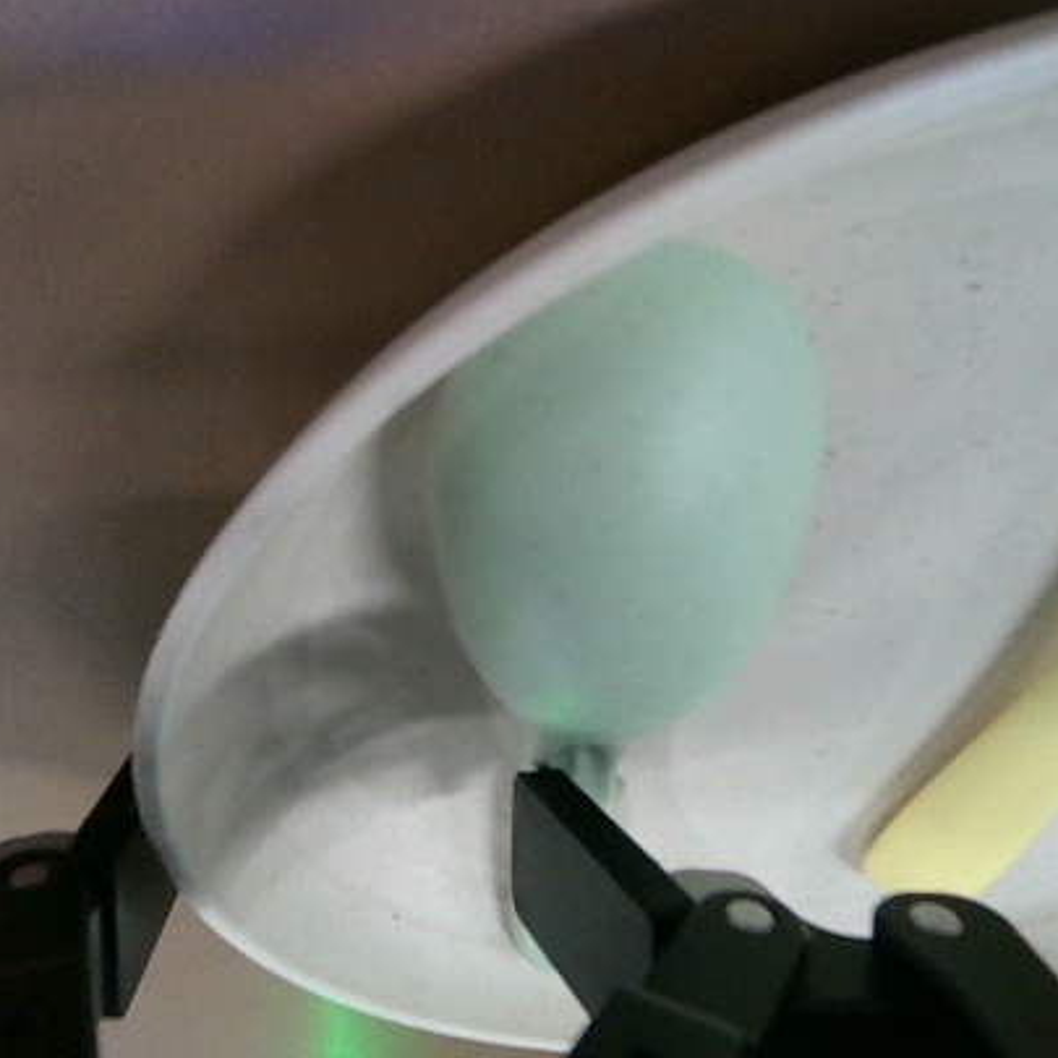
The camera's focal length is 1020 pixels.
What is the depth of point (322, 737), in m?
0.140
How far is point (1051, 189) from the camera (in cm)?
9.4
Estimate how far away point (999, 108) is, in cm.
8.6
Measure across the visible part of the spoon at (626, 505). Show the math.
Physical span ≈ 5.3 cm
Edge pixels: (457, 631), (816, 365)
Span in the image = √((816 - 457)² + (631 - 365)²) = 447 px
